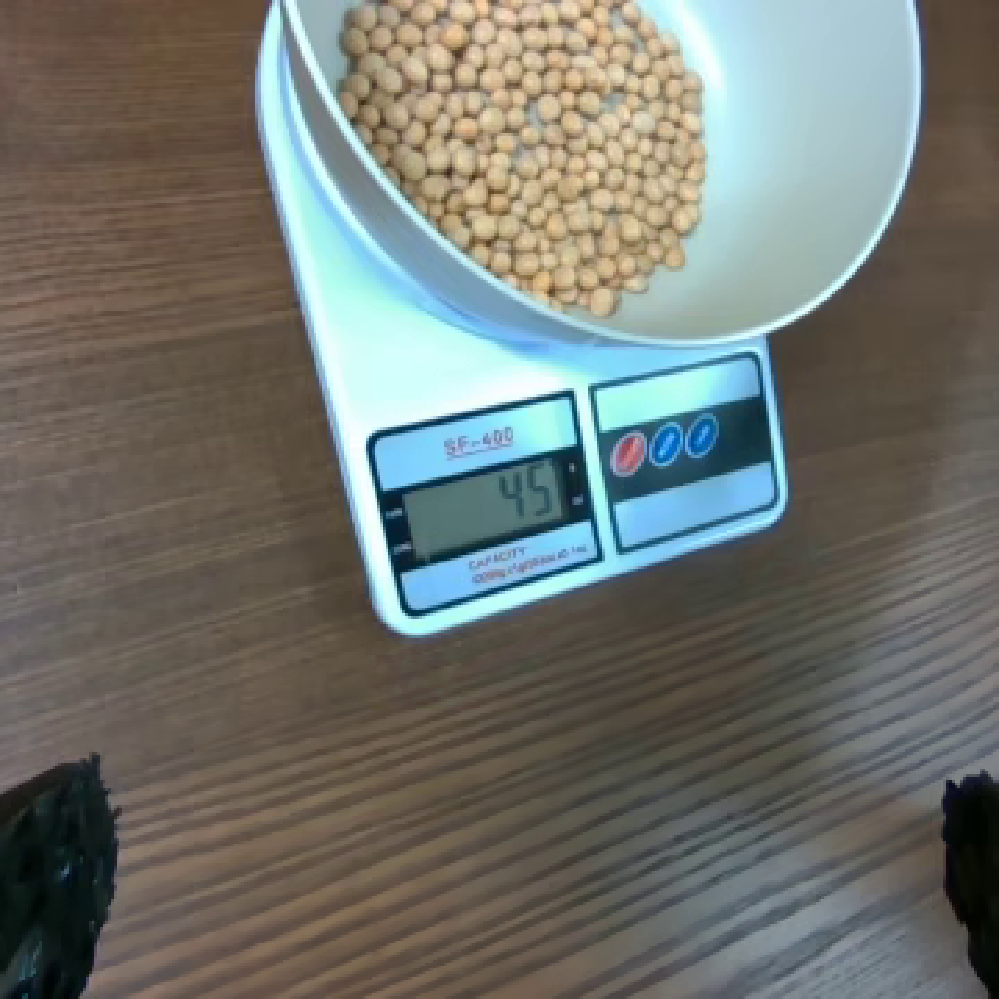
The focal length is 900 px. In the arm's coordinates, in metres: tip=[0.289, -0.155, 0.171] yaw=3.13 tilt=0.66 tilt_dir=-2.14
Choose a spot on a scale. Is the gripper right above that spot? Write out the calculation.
Scale: at (553, 462)
Going straight down, the gripper lands at: (311, 665)
Error right in the picture ≈ 0.068 m
Error up in the picture ≈ 0.062 m
Picture right, in the arm's axes = (cos(yaw), sin(yaw)) = (cos(3.13), sin(3.13)) = (-1.000, 0.012)
Picture up, in the arm's axes = (-sin(yaw), cos(yaw)) = (-0.012, -1.000)
Move = error right × picture right + error up × picture up = 0.068 × (-1.000, 0.012) + 0.062 × (-0.012, -1.000) = (-0.069, -0.061) m
Goal = tip + move = (0.289, -0.155) + (-0.069, -0.061) = (0.220, -0.216) m
Length of the move = √((-0.069)² + (-0.061)²) = 0.092 m
Lined up (within 0.02 m)? 0.092 ≥ 0.02, so no
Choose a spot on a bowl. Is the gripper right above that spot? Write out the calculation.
Bowl: at (806, 65)
Going straight down, the gripper lands at: (311, 665)
Error right in the picture ≈ 0.125 m
Error up in the picture ≈ 0.174 m
Picture right, in the arm's axes = (cos(yaw), sin(yaw)) = (cos(3.13), sin(3.13)) = (-1.000, 0.012)
Picture up, in the arm's axes = (-sin(yaw), cos(yaw)) = (-0.012, -1.000)
Move = error right × picture right + error up × picture up = 0.125 × (-1.000, 0.012) + 0.174 × (-0.012, -1.000) = (-0.127, -0.172) m
Goal = tip + move = (0.289, -0.155) + (-0.127, -0.172) = (0.162, -0.327) m
Length of the move = √((-0.127)² + (-0.172)²) = 0.214 m
Lined up (within 0.02 m)? 0.214 ≥ 0.02, so no
